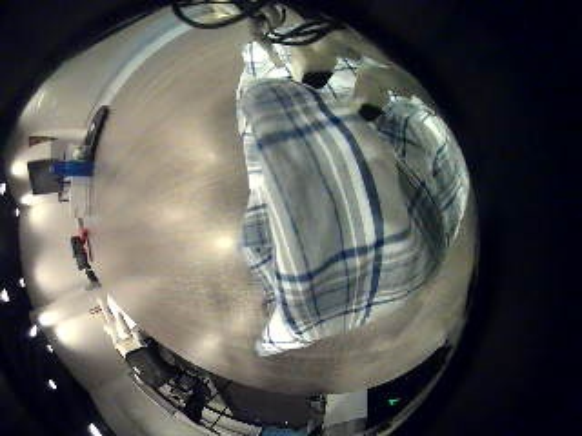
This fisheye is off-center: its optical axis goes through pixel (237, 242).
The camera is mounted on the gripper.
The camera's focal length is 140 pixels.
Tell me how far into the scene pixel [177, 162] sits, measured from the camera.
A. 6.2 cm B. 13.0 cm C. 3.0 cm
B
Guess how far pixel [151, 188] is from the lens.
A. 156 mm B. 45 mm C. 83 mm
A
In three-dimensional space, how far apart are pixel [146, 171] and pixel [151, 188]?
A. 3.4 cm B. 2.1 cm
A
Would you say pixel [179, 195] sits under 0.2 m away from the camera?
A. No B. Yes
B
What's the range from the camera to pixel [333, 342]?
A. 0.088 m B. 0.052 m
A
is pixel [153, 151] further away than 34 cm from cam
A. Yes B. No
B
